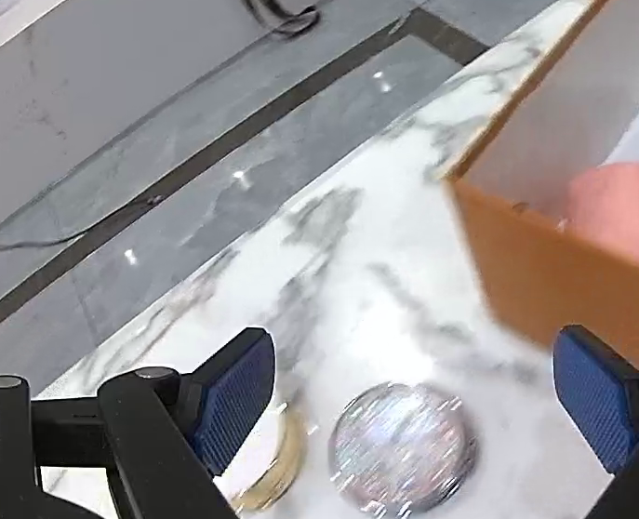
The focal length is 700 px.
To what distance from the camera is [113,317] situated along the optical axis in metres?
1.051

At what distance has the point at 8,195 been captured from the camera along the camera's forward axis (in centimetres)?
126.7

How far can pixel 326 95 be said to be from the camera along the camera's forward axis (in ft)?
3.857

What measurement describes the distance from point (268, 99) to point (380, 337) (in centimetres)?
91.5

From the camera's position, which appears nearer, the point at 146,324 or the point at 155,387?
the point at 155,387

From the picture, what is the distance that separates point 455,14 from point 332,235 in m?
0.891

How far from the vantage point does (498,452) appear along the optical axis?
12.57 inches

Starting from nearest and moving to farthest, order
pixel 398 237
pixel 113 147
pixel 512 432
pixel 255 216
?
pixel 512 432 < pixel 398 237 < pixel 255 216 < pixel 113 147

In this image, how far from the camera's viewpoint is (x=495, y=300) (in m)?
0.333

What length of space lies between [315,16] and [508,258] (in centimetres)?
113.6

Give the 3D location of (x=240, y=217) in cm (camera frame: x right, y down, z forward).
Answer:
(-12.3, -6.4, 107.8)

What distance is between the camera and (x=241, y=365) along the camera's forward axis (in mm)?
123

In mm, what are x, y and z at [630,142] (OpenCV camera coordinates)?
(187, -68, 386)

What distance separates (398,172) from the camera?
1.462ft

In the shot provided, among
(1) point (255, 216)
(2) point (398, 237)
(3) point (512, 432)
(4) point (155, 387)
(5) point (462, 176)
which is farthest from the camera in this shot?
(1) point (255, 216)

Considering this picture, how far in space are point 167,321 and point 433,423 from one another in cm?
19.5

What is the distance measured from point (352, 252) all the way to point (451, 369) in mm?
104

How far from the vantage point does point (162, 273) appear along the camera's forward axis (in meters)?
1.066

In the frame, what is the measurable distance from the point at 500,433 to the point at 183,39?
1.112 metres

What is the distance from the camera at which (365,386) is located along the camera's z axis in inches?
14.47

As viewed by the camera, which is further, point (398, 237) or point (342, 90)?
point (342, 90)

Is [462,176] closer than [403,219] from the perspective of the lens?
Yes

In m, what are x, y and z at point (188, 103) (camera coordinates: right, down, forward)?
(-0.258, -0.295, 1.307)
